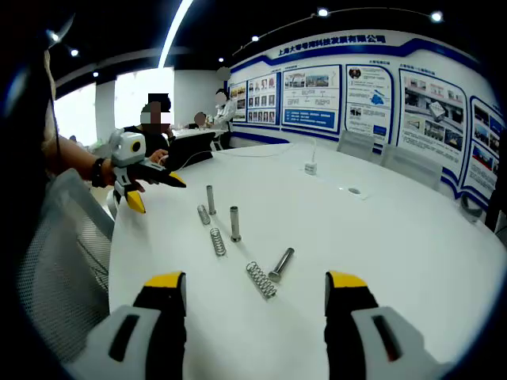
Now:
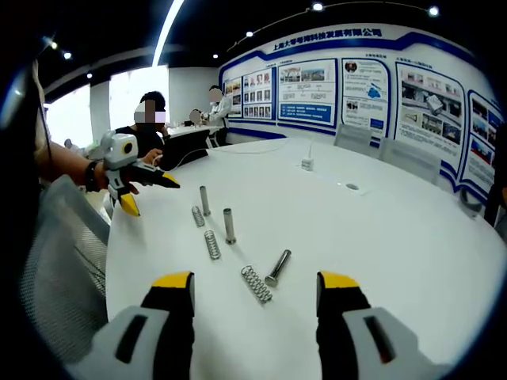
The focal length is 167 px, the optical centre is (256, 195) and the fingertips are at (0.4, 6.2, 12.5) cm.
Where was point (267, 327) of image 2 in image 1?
[270, 322]
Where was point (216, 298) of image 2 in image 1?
[220, 293]
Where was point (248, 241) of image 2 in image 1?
[252, 239]
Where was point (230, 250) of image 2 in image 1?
[235, 247]
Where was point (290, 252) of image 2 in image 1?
[293, 250]
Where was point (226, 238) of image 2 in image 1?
[232, 236]
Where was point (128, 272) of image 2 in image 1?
[132, 268]
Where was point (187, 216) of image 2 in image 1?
[193, 214]
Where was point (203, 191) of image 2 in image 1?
[209, 191]
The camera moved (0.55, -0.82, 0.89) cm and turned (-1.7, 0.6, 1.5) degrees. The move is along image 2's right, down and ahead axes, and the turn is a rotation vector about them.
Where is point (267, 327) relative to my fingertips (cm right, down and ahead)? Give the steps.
In image 1: (270, 322)
Lens distortion: too large to triangulate
Estimated depth ~ 13.2 cm
Right of the camera ~ 1.1 cm
Down from the camera ~ 13.5 cm
From the fingertips = (right, down, depth) - fingertips = (1.1, 13.5, 13.2) - (0.4, 6.2, 12.5) = (0.7, 7.3, 0.7) cm
Between the fingers? no
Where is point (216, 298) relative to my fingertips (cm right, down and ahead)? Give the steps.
In image 1: (220, 293)
Lens distortion: too large to triangulate
Estimated depth ~ 16.3 cm
Right of the camera ~ -4.6 cm
Down from the camera ~ 12.0 cm
From the fingertips = (right, down, depth) - fingertips = (-4.6, 12.0, 16.3) - (0.4, 6.2, 12.5) = (-5.0, 5.8, 3.8) cm
Between the fingers? no
